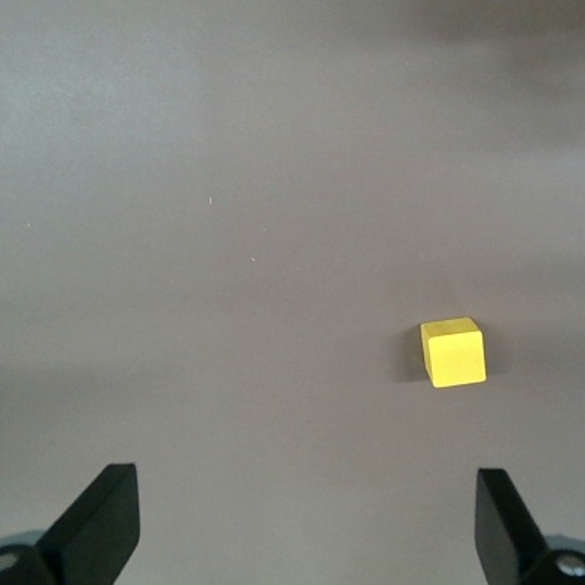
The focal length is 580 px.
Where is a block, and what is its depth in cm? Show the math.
Location: (451, 352)
Endpoints: (449, 318), (459, 386)
Apparent size = √((459 − 449)² + (386 − 318)²) = 69 px
True size ≈ 6.6 cm
Distance from the camera = focal length × true size / apparent size = 580 × 6.6 / 69 = 55.5 cm
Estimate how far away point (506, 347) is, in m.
0.577
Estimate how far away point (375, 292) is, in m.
0.562
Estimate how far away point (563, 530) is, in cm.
62.2
